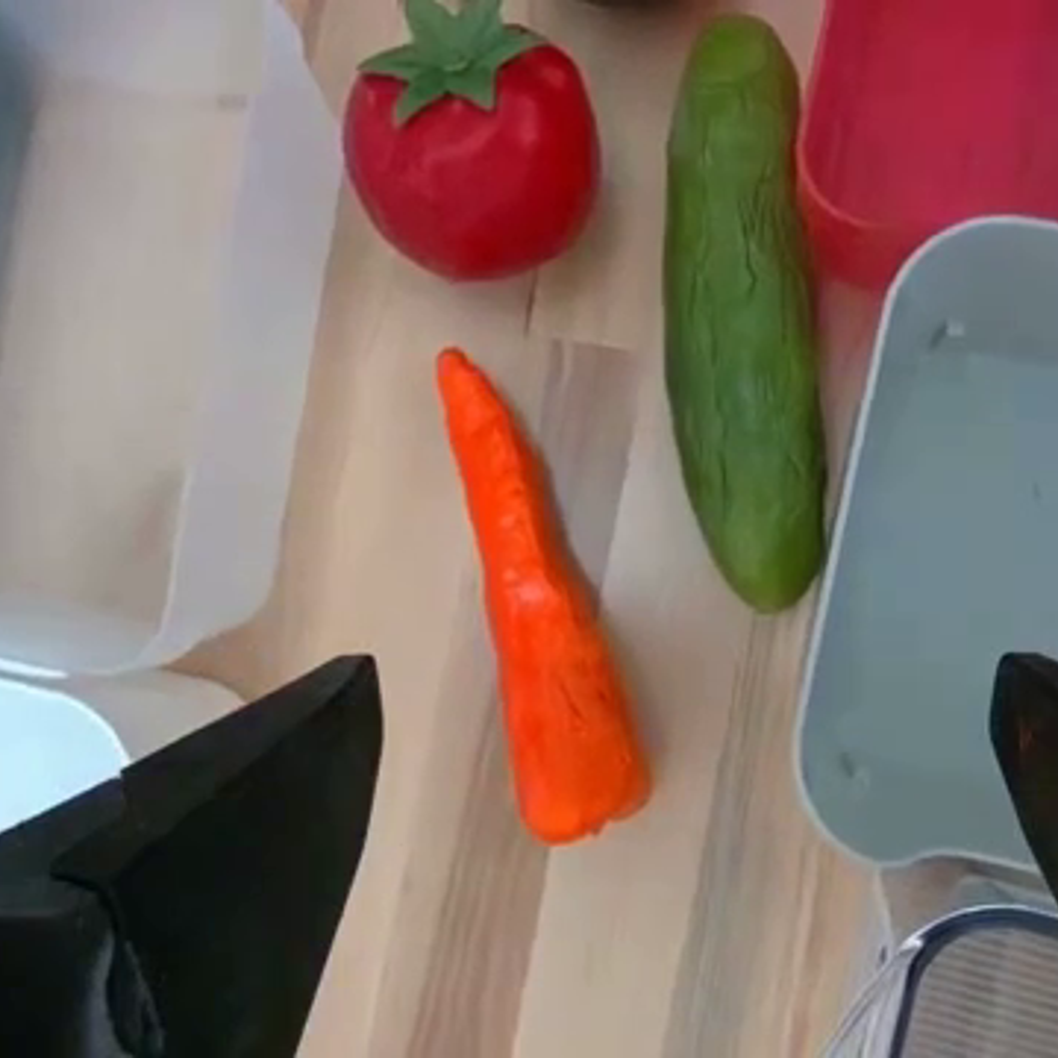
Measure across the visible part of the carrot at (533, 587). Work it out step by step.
Real span ≈ 13.3 cm
Endpoints: (480, 372), (594, 831)
Span in pixels = √((594 - 480)² + (831 - 372)²) = 473 px
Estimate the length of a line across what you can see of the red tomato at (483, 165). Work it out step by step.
Real span ≈ 6.4 cm
Endpoints: (357, 188), (597, 145)
Span in pixels = √((597 - 357)² + (188 - 145)²) = 244 px
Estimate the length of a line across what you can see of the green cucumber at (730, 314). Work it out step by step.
Real span ≈ 3.9 cm
Endpoints: (665, 319), (812, 308)
Span in pixels = √((812 - 665)² + (319 - 308)²) = 147 px
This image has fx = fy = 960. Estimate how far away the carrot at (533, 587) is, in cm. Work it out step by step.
Distance = focal length × real span / span in pixels = 960 × 13.3 / 473 = 27.0 cm
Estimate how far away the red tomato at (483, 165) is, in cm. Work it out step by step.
Distance = focal length × real span / span in pixels = 960 × 6.4 / 244 = 25.2 cm
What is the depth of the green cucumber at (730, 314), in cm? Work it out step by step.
Distance = focal length × real span / span in pixels = 960 × 3.9 / 147 = 25.5 cm
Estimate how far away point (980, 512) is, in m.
0.270
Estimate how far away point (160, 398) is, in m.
0.306
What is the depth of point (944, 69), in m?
0.279
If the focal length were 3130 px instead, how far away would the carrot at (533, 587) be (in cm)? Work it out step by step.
Distance = focal length × real span / span in pixels = 3130 × 13.3 / 473 = 88.0 cm
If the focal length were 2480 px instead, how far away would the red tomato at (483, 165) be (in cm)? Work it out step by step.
Distance = focal length × real span / span in pixels = 2480 × 6.4 / 244 = 65.0 cm
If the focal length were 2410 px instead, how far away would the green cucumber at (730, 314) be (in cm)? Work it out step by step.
Distance = focal length × real span / span in pixels = 2410 × 3.9 / 147 = 63.9 cm
